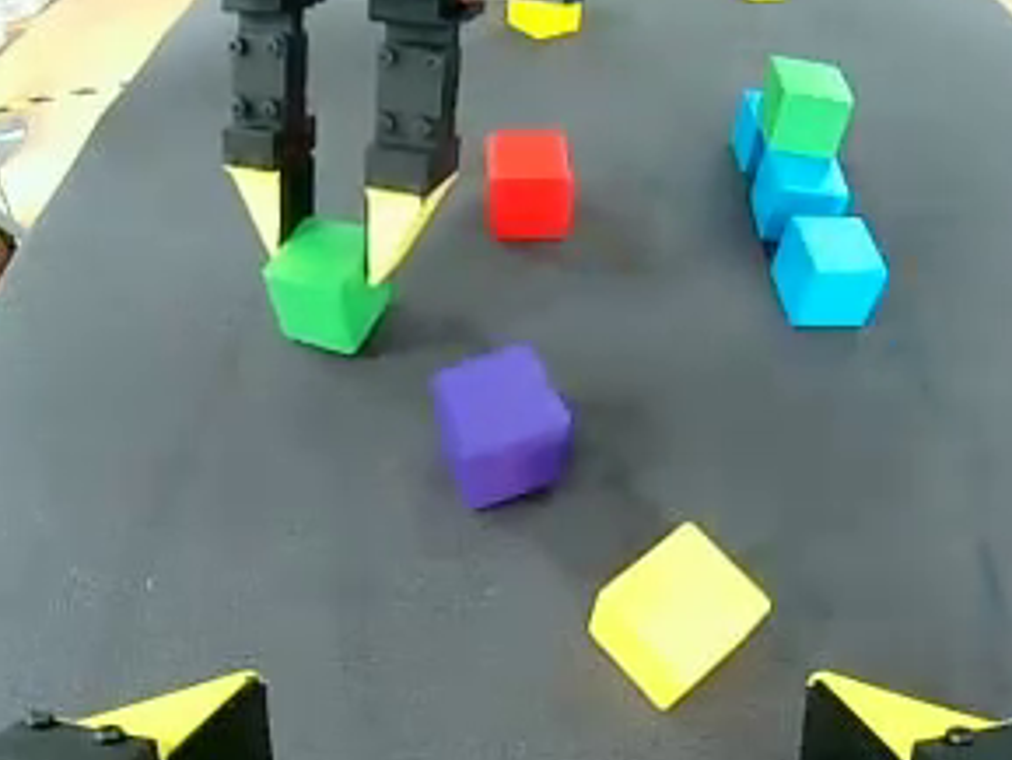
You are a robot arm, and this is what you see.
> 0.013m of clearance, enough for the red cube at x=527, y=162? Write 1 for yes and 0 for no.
0
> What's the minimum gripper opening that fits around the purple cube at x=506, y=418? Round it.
0.03m
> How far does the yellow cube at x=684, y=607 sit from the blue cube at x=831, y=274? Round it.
0.13m
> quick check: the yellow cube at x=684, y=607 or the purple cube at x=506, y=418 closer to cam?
the yellow cube
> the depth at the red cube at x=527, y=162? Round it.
0.26m
